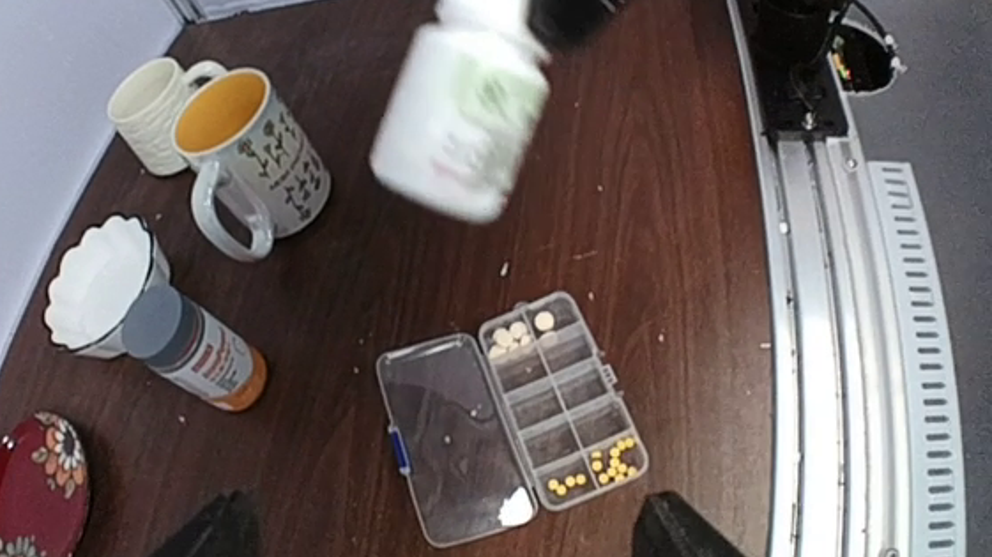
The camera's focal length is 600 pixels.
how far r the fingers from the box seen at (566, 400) ~10.3 in.
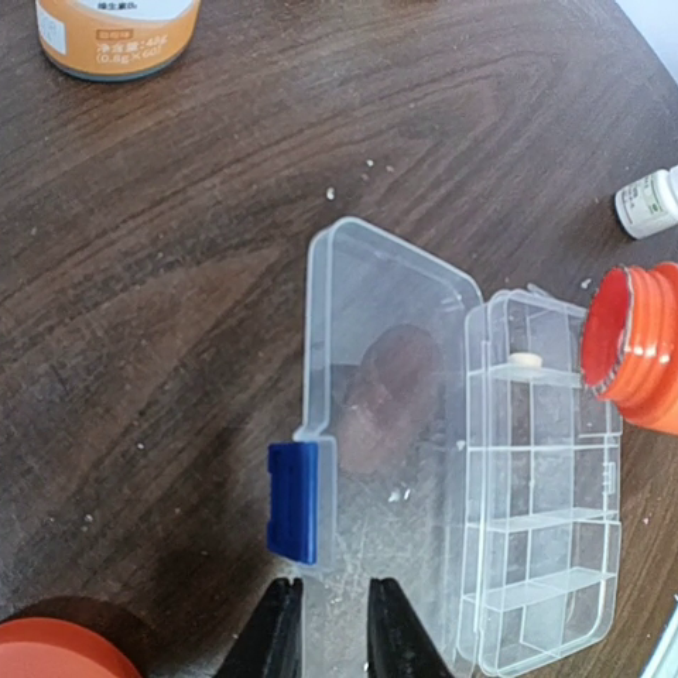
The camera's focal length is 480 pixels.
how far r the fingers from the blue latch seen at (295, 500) ~1.0 in.
